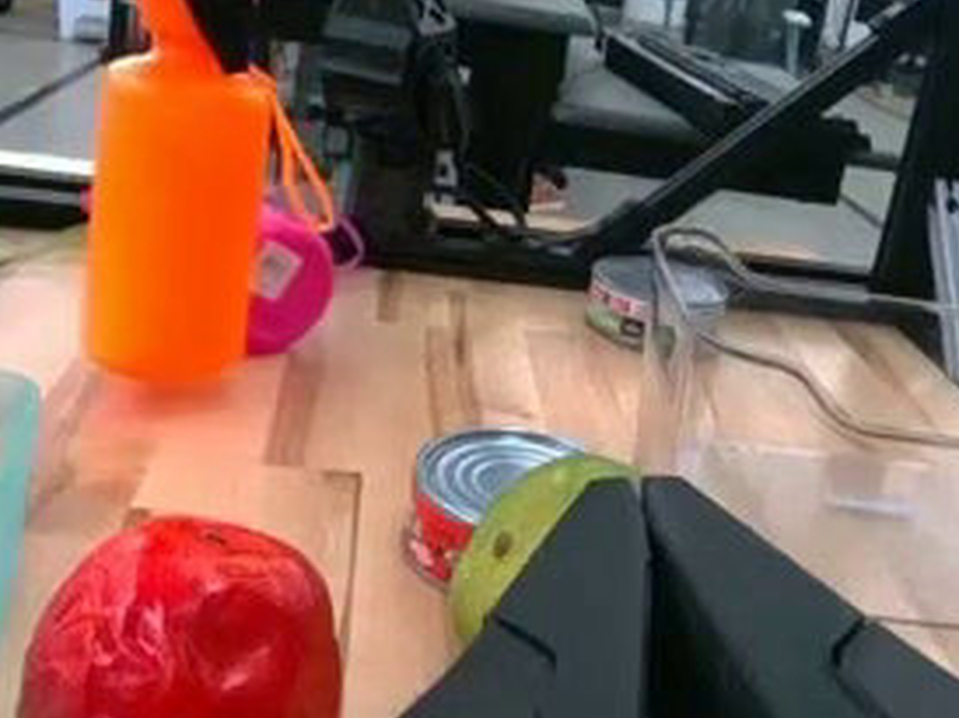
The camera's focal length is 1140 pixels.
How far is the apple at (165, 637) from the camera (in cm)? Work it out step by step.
Real size: about 7.4 cm
Edge pixels: (33, 637), (337, 637)
Size in pixels = 337 - 33 = 304 px
Depth = focal length * real size / size in pixels = 1140 * 7.4 / 304 = 27.8 cm
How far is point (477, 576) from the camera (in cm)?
35.0
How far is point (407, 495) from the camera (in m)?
0.481
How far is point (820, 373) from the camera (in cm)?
70.0
